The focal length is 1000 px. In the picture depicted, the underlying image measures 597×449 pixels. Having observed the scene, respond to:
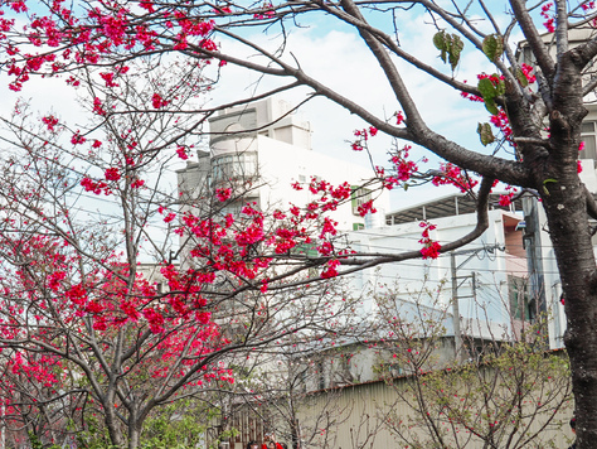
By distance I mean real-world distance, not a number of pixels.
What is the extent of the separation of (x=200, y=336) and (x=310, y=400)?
8.95m

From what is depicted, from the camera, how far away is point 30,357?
15.3 m

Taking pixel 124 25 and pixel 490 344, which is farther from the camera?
pixel 490 344

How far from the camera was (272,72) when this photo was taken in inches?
222

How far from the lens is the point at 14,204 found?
14139 mm

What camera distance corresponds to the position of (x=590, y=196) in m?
4.75

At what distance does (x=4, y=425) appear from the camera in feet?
69.0

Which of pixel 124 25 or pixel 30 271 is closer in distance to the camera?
pixel 124 25

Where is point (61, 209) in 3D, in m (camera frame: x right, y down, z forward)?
(-3.39, -0.21, 14.04)

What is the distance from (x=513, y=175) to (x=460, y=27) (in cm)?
132

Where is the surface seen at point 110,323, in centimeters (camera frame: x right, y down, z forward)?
(-234, 123, 1227)

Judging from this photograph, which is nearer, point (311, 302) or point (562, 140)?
point (562, 140)

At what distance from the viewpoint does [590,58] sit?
4.61 metres

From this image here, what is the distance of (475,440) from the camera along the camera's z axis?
18107mm

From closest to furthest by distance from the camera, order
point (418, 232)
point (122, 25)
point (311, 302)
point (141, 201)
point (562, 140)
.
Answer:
point (562, 140) < point (122, 25) < point (141, 201) < point (311, 302) < point (418, 232)

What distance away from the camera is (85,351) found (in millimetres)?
13557

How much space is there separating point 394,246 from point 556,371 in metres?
29.7

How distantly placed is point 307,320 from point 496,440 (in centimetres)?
358

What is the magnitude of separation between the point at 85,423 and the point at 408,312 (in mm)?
6207

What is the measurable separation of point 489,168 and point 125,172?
4.91 meters

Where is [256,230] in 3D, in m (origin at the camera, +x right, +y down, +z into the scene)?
(-0.30, 0.04, 7.05)

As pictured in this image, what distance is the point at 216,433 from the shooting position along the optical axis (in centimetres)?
2056

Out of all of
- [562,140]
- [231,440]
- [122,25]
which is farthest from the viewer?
[231,440]
